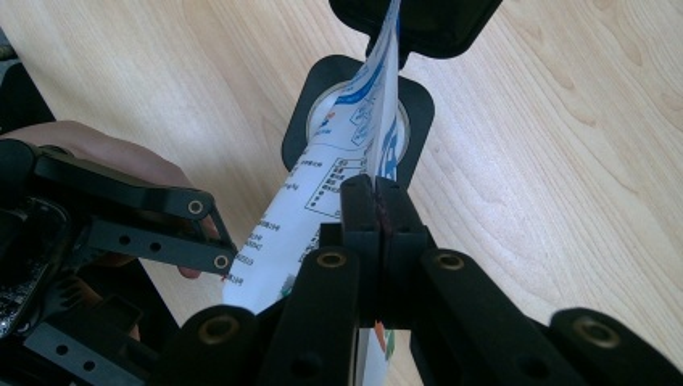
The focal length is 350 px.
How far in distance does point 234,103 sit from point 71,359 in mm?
200

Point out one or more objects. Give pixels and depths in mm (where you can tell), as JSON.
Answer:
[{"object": "white printed plastic pouch", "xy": [339, 172]}, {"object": "round black scale", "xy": [414, 110], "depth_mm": 190}]

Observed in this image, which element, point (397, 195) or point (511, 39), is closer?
point (397, 195)

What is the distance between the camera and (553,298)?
27.4 centimetres

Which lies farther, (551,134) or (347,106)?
(551,134)

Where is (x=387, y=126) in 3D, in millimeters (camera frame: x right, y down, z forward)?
(17, -24, 127)

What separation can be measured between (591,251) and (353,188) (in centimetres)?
26.7

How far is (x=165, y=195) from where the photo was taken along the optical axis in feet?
0.402

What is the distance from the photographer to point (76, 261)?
122 mm

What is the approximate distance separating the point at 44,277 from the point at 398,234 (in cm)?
11.6

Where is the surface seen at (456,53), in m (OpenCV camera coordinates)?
(0.058, -0.070, 0.174)

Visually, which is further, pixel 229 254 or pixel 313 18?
pixel 313 18

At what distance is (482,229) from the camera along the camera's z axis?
273mm

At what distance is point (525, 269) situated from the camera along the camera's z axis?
0.898 feet

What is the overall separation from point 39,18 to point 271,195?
0.228 metres

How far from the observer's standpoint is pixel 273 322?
0.211ft

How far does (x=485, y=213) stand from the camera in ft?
0.898

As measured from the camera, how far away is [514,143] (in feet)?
0.900
